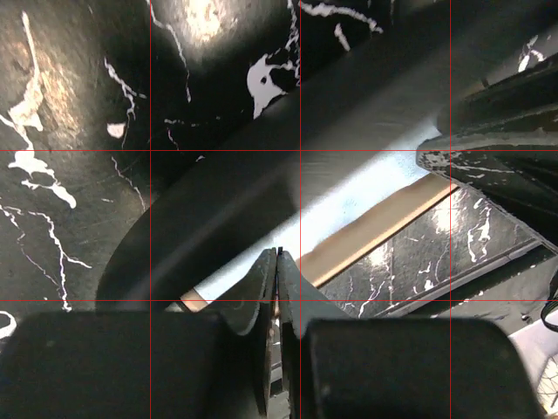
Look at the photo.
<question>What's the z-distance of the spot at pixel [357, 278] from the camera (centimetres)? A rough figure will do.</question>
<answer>22 centimeters</answer>
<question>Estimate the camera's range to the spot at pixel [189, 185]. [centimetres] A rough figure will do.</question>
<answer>14 centimeters</answer>
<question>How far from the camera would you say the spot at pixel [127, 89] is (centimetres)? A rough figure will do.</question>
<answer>11 centimeters</answer>
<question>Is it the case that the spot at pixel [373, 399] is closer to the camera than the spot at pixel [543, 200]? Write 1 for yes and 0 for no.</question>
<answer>1</answer>
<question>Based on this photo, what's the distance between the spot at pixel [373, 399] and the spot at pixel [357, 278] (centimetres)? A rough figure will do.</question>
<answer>20 centimeters</answer>
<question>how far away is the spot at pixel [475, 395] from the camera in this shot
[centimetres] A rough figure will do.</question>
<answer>3 centimeters</answer>
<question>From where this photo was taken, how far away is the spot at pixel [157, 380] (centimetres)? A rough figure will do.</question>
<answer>3 centimeters</answer>
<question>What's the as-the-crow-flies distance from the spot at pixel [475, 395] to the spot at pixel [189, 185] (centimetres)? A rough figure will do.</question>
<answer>12 centimeters</answer>
